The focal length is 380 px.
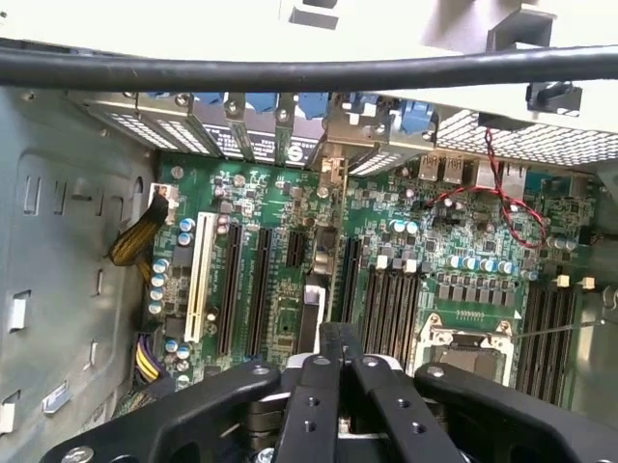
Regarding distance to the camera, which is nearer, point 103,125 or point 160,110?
point 160,110

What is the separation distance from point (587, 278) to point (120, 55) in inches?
12.40

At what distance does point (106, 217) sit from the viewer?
201 mm

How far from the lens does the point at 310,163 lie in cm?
24.3

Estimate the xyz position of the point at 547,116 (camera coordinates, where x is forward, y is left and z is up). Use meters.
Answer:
(0.123, -0.078, 0.039)

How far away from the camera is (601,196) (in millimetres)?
287

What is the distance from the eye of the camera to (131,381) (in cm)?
23.7

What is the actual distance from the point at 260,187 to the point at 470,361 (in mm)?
200

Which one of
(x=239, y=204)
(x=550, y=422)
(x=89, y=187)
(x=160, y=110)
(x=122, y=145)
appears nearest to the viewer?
(x=550, y=422)

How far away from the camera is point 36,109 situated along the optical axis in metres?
0.130

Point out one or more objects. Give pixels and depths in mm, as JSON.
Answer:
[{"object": "bare CPU socket", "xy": [470, 348], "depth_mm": 280}]

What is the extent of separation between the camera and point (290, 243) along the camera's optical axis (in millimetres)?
262

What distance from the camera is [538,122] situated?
0.123 m

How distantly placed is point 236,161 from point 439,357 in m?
0.203

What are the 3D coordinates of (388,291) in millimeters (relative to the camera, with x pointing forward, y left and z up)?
(270, -57, -40)

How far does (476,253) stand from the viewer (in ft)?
0.919

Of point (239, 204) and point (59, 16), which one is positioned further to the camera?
point (239, 204)

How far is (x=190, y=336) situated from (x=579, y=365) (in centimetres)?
29.1
